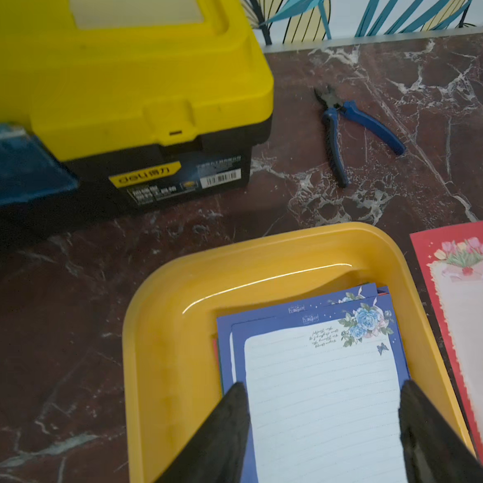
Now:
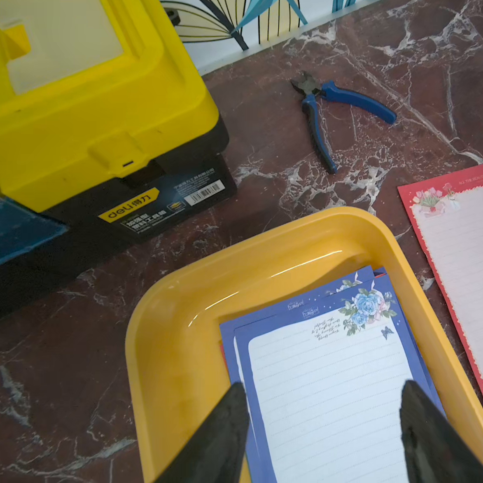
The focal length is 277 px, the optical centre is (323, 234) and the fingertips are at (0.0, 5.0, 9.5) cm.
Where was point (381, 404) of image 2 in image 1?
[369, 417]
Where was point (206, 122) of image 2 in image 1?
[262, 112]
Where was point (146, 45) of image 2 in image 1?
[231, 23]
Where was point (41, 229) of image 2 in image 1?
[51, 180]
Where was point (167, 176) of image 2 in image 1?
[196, 153]
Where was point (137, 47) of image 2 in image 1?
[218, 21]
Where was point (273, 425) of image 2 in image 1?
[263, 428]
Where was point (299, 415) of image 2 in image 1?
[290, 421]
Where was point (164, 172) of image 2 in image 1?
[200, 149]
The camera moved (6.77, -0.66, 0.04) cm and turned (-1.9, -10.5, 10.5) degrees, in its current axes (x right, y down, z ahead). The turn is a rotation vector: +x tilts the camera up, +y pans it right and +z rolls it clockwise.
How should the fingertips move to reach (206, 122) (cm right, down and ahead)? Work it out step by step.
In image 1: (262, 112)
Lens distortion: small
Without the rotation = (262, 112) rotated by (1.9, 10.5, -10.5) degrees = (291, 113)
Disparity in x = 291 - 206 = 85 px
Pixels from centre = 291 - 323 = -32 px
Depth = (focal length × move right - pixels from centre × move ahead) / disparity = (277 × 6.77 - (-32) × 0.04) / 85 = (1875.29 - (-1.28)) / 85 = 1876.57 / 85 = 22.1 cm
Right of the camera ≈ -9.4 cm
Down from the camera ≈ -8.4 cm
Offset = (right, down, depth) - fingertips = (-9.4, -8.4, 22.1) - (0.0, 5.0, 9.5) = (-9.4, -13.4, 12.6) cm
Between the fingers? no
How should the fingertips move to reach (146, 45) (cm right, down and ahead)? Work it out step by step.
In image 1: (231, 23)
Lens distortion: small
Without the rotation = (231, 23) rotated by (1.9, 10.5, -10.5) degrees = (247, 36)
Disparity in x = 247 - 146 = 101 px
Pixels from centre = 247 - 323 = -76 px
Depth = (focal length × move right - pixels from centre × move ahead) / disparity = (277 × 6.77 - (-76) × 0.04) / 101 = (1875.29 - (-3.04)) / 101 = 1878.33 / 101 = 18.6 cm
Right of the camera ≈ -11.9 cm
Down from the camera ≈ -12.0 cm
Offset = (right, down, depth) - fingertips = (-11.9, -12.0, 18.6) - (0.0, 5.0, 9.5) = (-11.9, -17.0, 9.1) cm
Between the fingers? no
